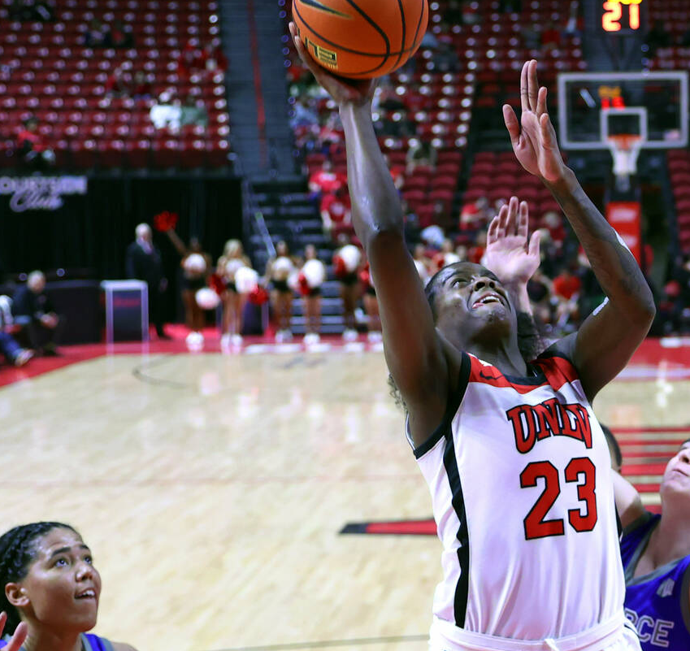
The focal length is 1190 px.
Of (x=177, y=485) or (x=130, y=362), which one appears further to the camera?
(x=130, y=362)

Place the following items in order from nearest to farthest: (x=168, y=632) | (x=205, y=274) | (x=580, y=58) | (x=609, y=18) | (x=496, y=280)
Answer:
(x=496, y=280) < (x=168, y=632) < (x=609, y=18) < (x=205, y=274) < (x=580, y=58)

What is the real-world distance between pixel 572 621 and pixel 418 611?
10.1 feet

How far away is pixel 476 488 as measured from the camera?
2020 millimetres

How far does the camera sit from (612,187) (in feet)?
54.7

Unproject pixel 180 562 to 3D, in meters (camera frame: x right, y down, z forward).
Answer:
(-0.82, 1.18, 5.92)

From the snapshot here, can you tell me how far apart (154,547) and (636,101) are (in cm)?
1043

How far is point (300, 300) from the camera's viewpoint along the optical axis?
18644 mm

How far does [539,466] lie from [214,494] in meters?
5.59

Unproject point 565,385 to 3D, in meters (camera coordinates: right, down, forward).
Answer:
(0.41, 0.11, 2.18)

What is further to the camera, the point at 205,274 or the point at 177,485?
the point at 205,274

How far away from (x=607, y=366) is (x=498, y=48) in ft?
67.7

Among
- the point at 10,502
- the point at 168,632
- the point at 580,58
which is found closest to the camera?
the point at 168,632

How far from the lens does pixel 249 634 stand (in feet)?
15.7

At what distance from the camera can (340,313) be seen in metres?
18.5

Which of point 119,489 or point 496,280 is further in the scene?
point 119,489

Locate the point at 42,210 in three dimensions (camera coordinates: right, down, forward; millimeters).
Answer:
(-4701, -1792, 18681)

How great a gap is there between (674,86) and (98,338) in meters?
8.75

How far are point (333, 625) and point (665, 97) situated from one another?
11.5 m

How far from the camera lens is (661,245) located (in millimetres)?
17949

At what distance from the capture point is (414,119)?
20.2 metres

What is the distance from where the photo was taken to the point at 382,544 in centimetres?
613

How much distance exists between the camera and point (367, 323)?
1780 centimetres
